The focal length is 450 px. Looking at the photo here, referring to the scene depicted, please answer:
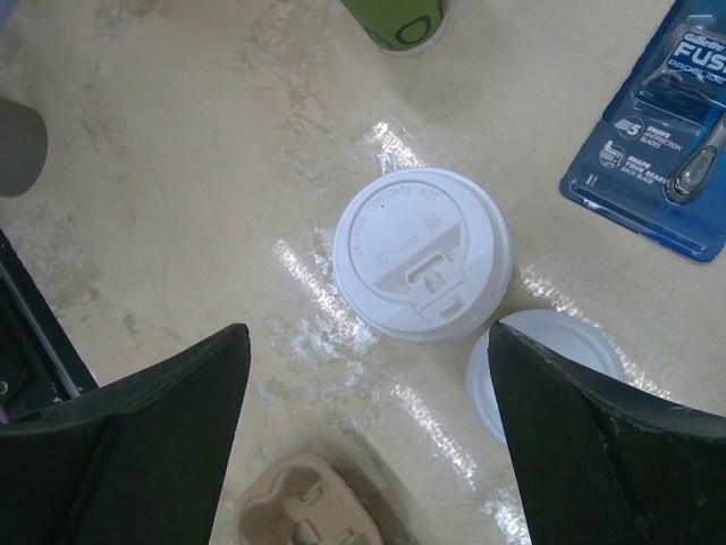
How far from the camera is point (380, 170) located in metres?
0.351

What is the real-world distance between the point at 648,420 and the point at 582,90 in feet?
0.986

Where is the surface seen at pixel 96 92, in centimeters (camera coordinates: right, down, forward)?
(-28.9, -19.6, 46.3)

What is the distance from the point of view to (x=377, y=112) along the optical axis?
1.166ft

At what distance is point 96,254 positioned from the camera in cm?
44.6

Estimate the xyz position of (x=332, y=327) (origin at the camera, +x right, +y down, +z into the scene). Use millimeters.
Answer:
(-31, 38, 355)

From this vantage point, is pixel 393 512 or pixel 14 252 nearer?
pixel 393 512

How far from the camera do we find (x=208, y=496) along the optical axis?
11.1 cm

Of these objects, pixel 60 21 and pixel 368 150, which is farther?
pixel 60 21

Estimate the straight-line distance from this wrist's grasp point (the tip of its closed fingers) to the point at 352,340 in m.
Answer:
0.202

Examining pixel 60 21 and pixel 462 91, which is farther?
pixel 60 21

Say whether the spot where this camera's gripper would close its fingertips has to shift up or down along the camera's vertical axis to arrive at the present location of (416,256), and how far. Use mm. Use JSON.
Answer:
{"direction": "up", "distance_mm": 29}

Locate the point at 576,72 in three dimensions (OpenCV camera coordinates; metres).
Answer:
(0.143, -0.144, 0.308)

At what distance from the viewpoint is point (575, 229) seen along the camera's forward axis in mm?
301

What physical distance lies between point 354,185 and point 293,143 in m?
0.070

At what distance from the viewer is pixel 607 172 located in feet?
0.969

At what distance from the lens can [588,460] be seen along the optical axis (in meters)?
0.080

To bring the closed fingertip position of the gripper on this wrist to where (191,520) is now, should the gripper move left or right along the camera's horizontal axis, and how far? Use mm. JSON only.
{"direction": "left", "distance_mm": 40}

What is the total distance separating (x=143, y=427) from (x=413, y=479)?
0.282m

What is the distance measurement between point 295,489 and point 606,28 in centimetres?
39.8

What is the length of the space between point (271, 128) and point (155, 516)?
1.158 ft

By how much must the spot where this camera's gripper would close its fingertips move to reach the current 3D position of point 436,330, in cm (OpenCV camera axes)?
(3.1, 0.6, 5.9)

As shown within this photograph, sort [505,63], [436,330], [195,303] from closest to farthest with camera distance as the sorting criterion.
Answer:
1. [436,330]
2. [505,63]
3. [195,303]

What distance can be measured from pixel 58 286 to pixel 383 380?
0.365 m

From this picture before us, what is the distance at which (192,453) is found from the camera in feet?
0.333

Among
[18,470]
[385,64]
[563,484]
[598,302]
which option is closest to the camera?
[18,470]

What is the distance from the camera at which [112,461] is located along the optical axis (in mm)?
70
